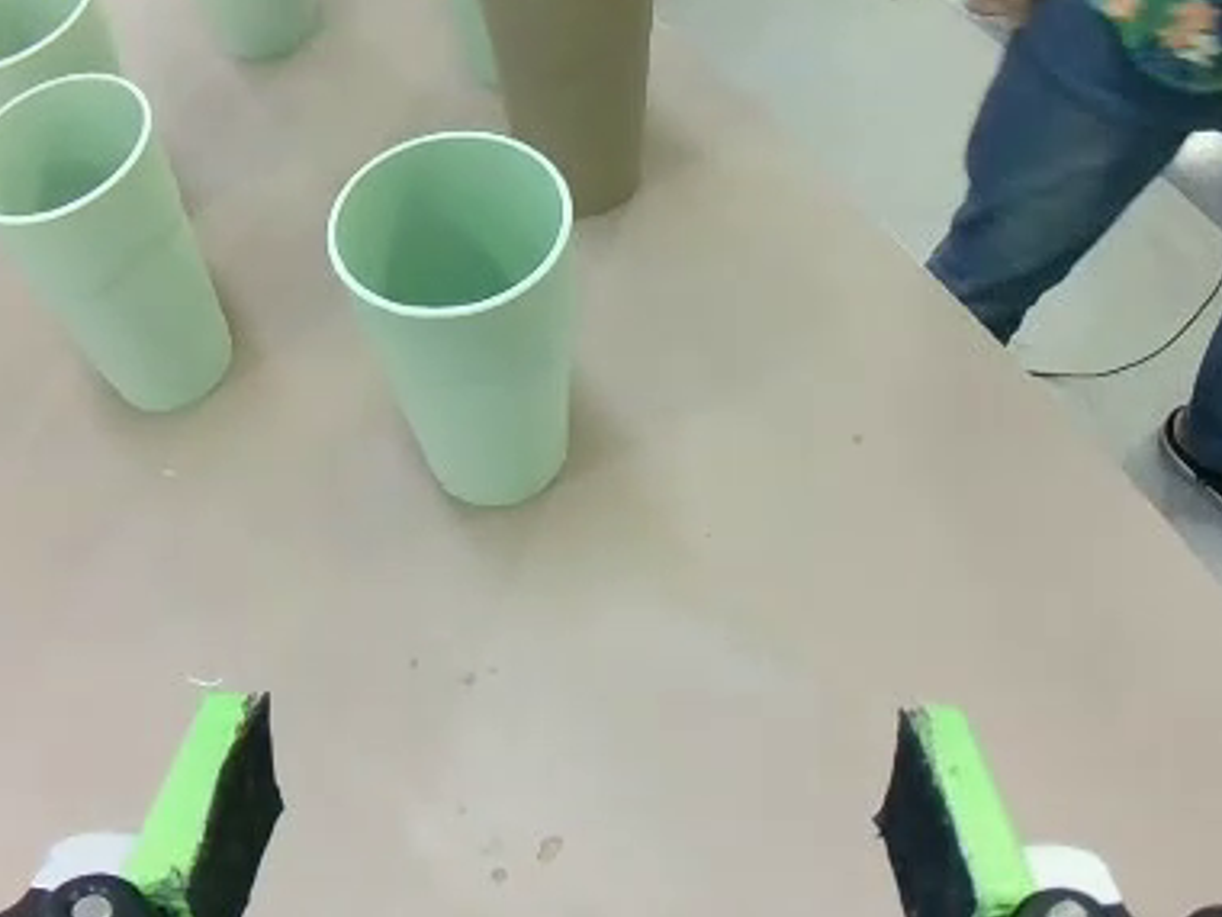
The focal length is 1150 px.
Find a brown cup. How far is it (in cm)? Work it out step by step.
Pixel: (567, 40)
Edges: (493, 48), (647, 48)
Apparent size = 647 - 493 = 154 px
Actual size ≈ 7.2 cm
Distance from the camera = focal length · actual size / apparent size = 1150 · 7.2 / 154 = 53.8 cm
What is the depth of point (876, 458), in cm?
51.4
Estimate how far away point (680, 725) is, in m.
0.46
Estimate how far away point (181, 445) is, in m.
0.56
